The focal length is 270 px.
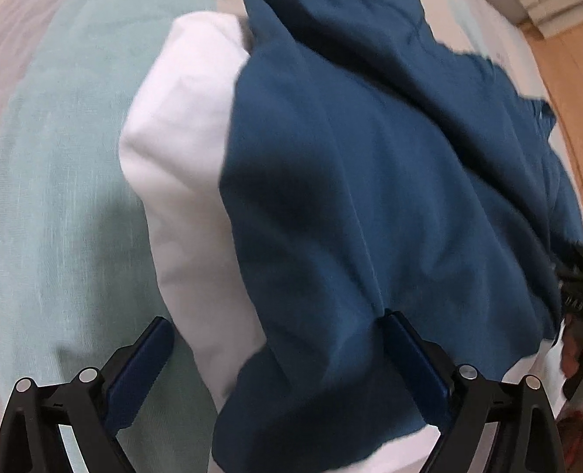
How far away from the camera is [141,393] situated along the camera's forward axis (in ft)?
0.24

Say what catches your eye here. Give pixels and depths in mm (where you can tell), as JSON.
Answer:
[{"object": "wooden floor", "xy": [577, 75]}, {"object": "striped pastel bed cover", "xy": [53, 171], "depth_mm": 94}, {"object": "folded white cloth garment", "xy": [184, 188]}]

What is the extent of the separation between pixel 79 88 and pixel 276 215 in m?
0.15

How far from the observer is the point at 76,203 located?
0.10 meters

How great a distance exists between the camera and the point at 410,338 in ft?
0.29

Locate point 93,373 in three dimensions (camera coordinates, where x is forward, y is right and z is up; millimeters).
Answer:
(60, -62, -43)

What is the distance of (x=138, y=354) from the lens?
3.16 inches

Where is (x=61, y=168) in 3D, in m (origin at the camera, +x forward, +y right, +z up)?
(0.096, -0.116, 0.037)

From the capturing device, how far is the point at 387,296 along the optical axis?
0.12 meters

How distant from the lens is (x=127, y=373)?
7.0cm

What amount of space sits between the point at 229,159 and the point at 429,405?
4.47 inches

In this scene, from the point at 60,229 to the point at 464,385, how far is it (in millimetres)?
174

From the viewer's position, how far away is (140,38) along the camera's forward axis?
125 millimetres

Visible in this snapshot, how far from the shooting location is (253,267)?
0.326 feet

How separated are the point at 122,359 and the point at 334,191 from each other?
0.321ft
